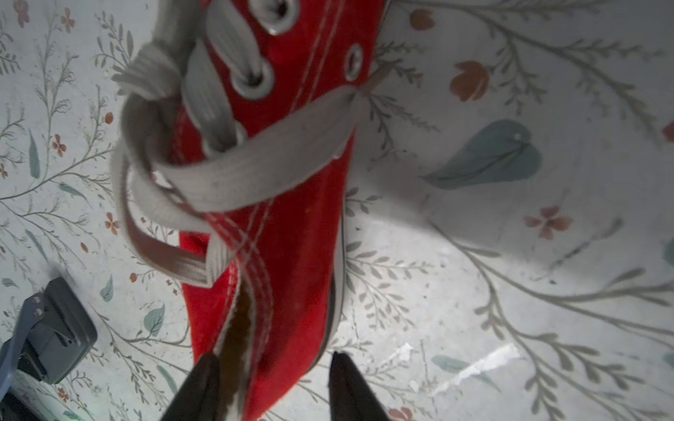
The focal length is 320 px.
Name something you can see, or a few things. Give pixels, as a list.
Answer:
- red shoe (280, 130)
- loose laces (180, 175)
- insole (237, 338)

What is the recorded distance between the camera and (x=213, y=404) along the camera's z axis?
0.275 ft

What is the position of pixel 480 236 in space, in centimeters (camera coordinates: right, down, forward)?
(4.9, 0.8, 12.6)

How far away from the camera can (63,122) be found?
0.17 meters

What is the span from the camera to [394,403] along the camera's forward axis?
158mm

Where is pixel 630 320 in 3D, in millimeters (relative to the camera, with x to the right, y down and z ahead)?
(89, 31, 121)

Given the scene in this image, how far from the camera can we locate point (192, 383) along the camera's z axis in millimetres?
77

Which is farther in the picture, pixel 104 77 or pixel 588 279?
pixel 104 77

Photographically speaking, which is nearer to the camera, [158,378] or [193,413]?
[193,413]

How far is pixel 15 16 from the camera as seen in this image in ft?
0.53

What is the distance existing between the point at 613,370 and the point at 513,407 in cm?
3.5

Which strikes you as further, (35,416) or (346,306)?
(35,416)

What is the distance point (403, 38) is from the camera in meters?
0.11

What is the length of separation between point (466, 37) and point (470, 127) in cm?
2.7

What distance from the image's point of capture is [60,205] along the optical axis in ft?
0.65

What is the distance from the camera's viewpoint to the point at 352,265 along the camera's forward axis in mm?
144

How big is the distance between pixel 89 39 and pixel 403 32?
0.17 meters

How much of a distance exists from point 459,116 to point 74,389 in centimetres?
36.4
